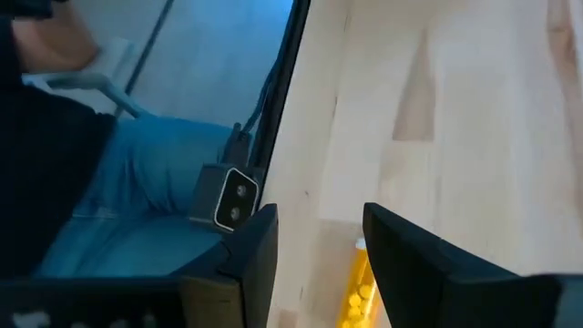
The off-center distance of the bottle at pixel (357, 282) from the gripper centerline is 2.9 centimetres right.
The scene depth at the bottle at pixel (357, 282) is 19.8 centimetres.
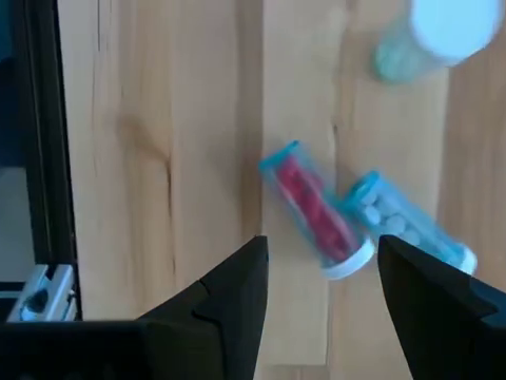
The off-center distance of the teal bottle at pixel (406, 221) from the gripper centerline is 4.4 centimetres right.
The scene depth at the teal bottle at pixel (406, 221) is 16.9 centimetres.
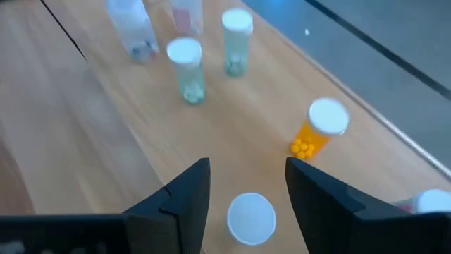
The off-center distance of the orange bottle at pixel (318, 130) from the gripper centerline is 4.7 centimetres right.
The scene depth at the white-capped bottle at pixel (251, 216) is 12.2 centimetres.
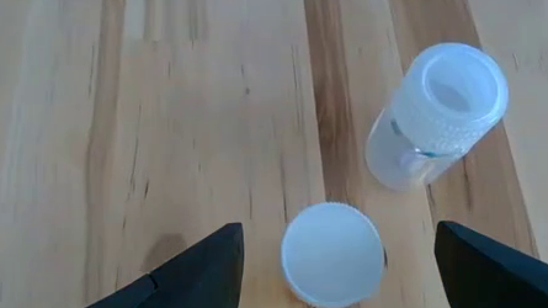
The off-center distance of the upright bottle from the gripper centerline is 0.4 centimetres left.
The scene depth at the upright bottle is 10.0 centimetres.
